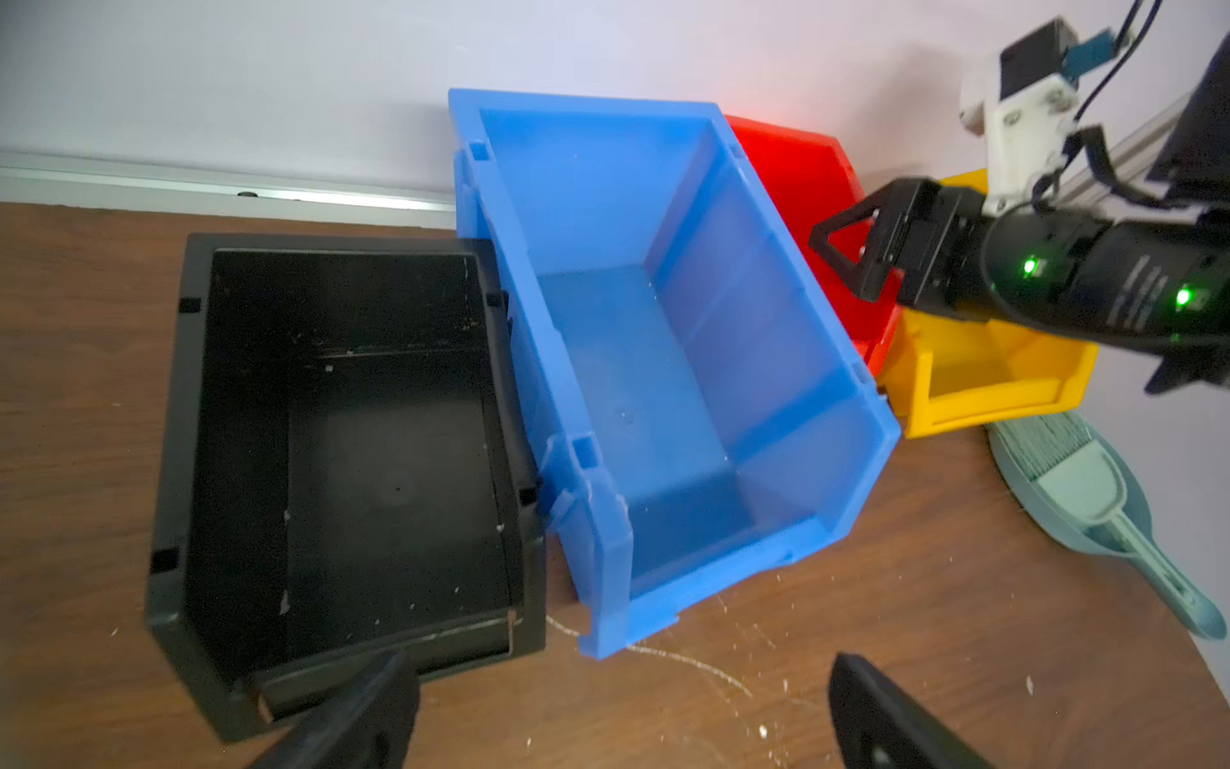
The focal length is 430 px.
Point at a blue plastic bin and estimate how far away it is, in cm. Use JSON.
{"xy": [711, 425], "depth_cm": 31.9}
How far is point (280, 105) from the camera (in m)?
0.265
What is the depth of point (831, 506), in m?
0.242
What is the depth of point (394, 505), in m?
0.227
